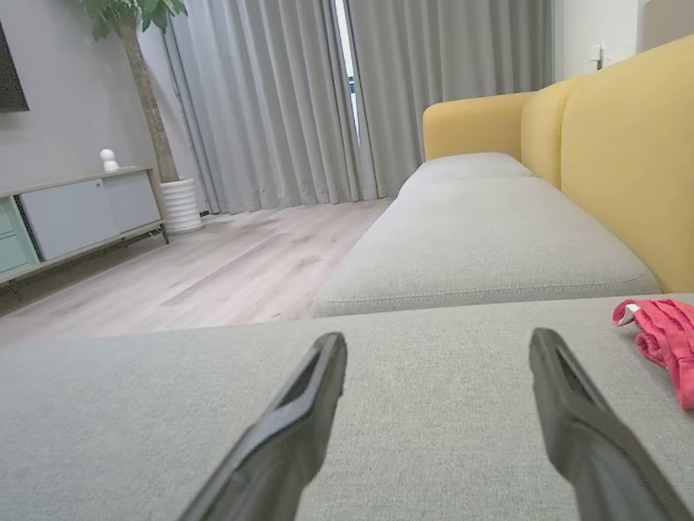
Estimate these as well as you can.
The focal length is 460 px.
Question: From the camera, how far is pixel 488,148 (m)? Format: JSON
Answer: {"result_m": 2.68}

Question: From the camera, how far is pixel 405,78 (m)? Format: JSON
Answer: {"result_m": 3.56}

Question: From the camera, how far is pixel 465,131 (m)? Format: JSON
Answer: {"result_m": 2.71}

